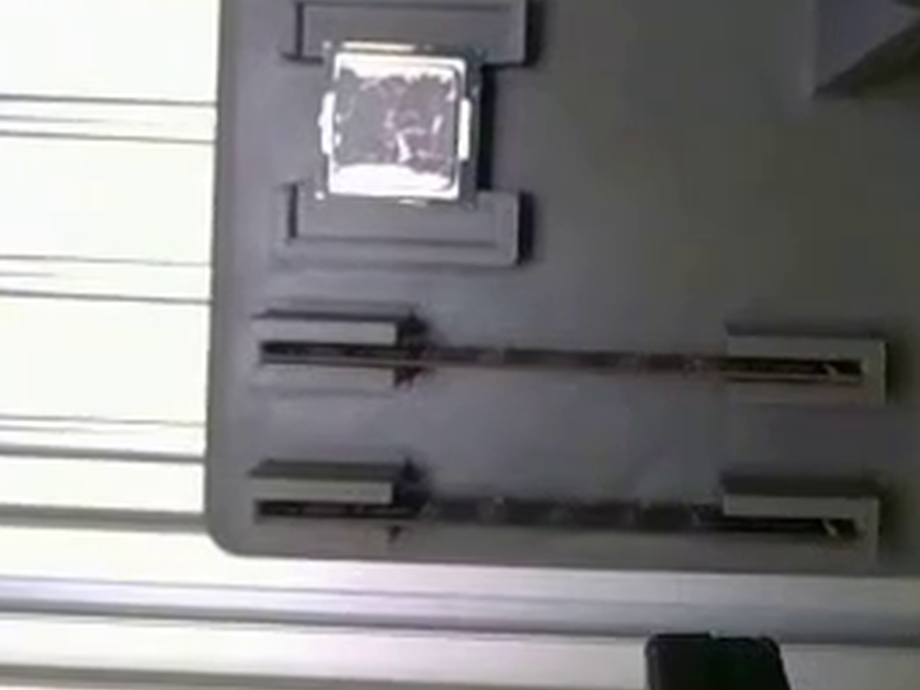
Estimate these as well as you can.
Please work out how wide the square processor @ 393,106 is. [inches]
1.4 inches

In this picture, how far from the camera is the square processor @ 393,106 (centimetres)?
31.8 centimetres

